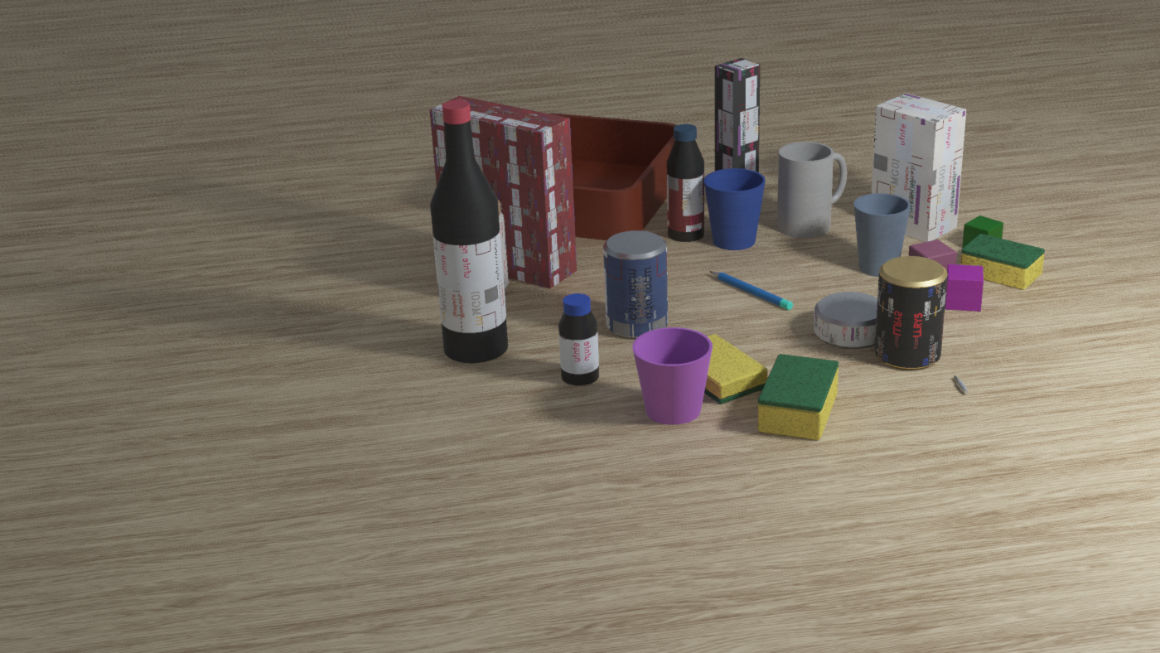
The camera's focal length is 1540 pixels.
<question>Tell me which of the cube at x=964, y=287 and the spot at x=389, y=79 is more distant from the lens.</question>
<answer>The spot at x=389, y=79 is deeper.</answer>
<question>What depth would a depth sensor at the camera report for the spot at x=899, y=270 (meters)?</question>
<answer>That's 1.70 m.</answer>
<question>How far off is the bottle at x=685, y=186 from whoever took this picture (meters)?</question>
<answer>The camera is 2.01 m from the bottle at x=685, y=186.</answer>
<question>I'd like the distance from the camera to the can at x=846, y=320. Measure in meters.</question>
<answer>The depth is 1.76 m.</answer>
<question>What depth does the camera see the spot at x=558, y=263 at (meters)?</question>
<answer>1.94 m from the camera.</answer>
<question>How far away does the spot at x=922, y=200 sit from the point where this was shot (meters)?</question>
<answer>Estimated at 1.99 m.</answer>
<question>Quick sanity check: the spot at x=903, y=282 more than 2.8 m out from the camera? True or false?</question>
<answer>false</answer>
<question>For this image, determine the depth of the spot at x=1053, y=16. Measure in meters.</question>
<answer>I'd say 2.86 m.</answer>
